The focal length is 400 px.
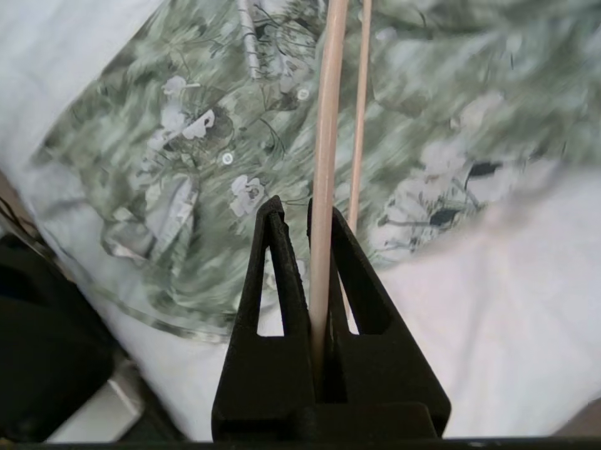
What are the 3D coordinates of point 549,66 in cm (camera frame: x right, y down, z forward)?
(19.1, -12.2, 32.2)

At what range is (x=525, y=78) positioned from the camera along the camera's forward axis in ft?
1.071

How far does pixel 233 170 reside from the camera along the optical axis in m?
0.410

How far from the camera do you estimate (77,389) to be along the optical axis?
431mm

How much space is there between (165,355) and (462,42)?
0.412 m

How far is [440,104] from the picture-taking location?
13.60 inches

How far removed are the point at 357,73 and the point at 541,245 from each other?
8.28 inches

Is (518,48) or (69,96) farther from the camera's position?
(69,96)

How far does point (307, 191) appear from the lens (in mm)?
366

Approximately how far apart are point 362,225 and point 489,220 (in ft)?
0.325

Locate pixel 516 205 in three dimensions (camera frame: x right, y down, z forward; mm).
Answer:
(169, -15, 328)

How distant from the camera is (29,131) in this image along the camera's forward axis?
0.538 m

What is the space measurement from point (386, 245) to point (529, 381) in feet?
0.481

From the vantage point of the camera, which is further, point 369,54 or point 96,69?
point 96,69

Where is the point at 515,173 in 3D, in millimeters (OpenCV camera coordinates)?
(154, -37, 302)

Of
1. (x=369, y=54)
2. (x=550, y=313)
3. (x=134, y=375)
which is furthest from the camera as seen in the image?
(x=134, y=375)

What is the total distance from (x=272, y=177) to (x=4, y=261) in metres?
0.315

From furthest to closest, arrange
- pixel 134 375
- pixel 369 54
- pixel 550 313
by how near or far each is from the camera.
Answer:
1. pixel 134 375
2. pixel 369 54
3. pixel 550 313

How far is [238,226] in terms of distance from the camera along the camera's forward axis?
0.398m

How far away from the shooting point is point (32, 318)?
36.8 cm

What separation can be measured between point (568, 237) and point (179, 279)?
1.095 ft

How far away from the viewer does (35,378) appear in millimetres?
392

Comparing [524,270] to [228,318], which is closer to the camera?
[524,270]
